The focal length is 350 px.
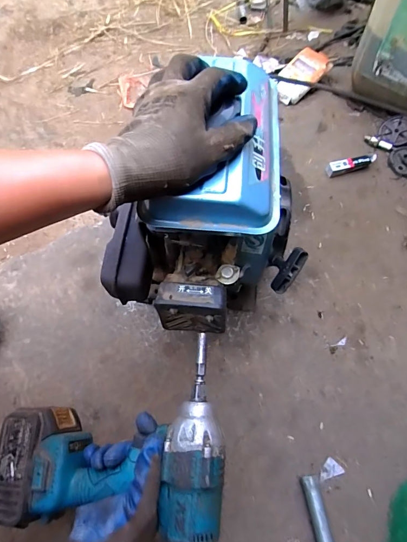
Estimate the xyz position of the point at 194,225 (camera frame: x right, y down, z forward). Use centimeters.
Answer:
(-0.9, -4.3, 32.8)

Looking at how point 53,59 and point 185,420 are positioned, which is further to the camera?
point 53,59

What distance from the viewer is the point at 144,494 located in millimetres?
322

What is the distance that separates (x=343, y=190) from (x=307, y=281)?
21.9cm

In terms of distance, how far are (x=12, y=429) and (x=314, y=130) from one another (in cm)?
78.2

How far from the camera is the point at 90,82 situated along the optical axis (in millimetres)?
1146

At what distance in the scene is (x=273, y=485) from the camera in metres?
0.51

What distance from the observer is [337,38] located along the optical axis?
115.0 centimetres

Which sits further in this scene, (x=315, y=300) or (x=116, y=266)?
(x=315, y=300)

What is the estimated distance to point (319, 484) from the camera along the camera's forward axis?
512 millimetres

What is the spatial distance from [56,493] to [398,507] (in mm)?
429

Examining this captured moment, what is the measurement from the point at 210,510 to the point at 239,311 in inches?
13.25

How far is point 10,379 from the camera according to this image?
568mm

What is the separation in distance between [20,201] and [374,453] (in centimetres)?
57.8

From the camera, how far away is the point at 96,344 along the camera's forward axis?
596 millimetres

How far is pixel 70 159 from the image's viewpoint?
0.25 meters

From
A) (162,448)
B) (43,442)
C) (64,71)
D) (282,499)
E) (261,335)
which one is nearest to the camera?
(162,448)

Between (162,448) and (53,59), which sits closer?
(162,448)

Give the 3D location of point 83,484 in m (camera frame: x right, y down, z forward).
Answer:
(-0.127, 0.226, 0.369)

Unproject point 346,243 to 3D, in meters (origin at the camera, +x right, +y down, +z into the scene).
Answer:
(0.271, -0.052, 0.674)

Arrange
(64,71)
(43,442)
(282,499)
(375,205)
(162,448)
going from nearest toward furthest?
(162,448), (43,442), (282,499), (375,205), (64,71)

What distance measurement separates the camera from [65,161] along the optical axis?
0.25m

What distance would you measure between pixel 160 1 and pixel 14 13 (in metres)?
0.63
